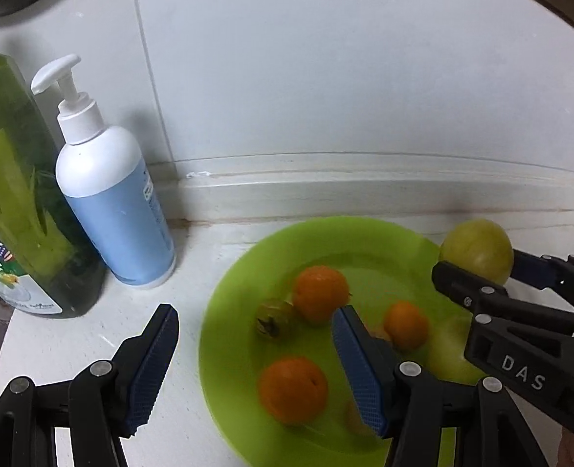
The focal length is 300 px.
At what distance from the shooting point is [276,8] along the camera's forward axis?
0.163m

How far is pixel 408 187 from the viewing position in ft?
0.899

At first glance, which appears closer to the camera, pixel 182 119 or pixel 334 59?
pixel 334 59

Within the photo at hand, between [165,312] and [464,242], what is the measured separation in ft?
0.547

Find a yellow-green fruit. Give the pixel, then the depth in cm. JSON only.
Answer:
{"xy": [476, 249], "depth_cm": 15.4}

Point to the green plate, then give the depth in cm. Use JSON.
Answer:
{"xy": [229, 395], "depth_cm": 16.4}

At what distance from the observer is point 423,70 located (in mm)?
201

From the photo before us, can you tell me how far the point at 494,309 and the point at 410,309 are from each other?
8.4cm

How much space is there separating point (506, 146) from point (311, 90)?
230mm

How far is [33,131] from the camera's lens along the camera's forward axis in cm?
13.6

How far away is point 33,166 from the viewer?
0.138 metres

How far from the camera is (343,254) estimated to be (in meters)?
0.247

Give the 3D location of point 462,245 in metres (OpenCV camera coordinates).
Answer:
(0.108, 0.008, 0.162)

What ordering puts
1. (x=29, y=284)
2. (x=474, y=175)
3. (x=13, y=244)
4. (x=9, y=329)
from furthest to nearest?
(x=474, y=175) → (x=9, y=329) → (x=29, y=284) → (x=13, y=244)

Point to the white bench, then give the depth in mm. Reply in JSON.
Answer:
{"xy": [73, 351], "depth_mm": 186}

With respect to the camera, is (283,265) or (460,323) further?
(283,265)

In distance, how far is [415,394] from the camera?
6.5 cm

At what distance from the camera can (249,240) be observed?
0.272m

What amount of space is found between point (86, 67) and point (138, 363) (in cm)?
22.1

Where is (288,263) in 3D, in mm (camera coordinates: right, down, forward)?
(1, 23, 236)
